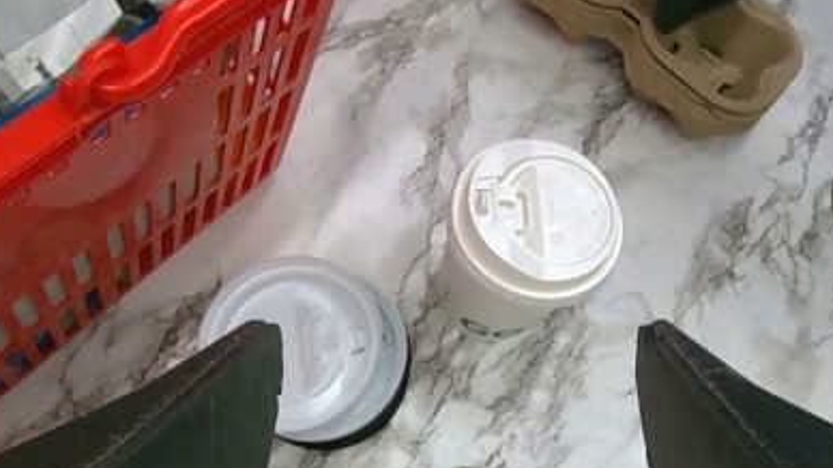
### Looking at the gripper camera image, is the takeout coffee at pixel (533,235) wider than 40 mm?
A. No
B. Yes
B

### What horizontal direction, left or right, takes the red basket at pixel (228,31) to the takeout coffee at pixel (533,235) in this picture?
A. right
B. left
A

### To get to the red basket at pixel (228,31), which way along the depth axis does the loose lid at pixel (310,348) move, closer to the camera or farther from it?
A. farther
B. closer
B

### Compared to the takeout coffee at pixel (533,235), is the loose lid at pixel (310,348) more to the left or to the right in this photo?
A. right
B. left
B

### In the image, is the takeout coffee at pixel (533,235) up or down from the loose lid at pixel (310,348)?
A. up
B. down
A

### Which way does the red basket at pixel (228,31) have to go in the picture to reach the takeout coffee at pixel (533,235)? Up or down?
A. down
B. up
A

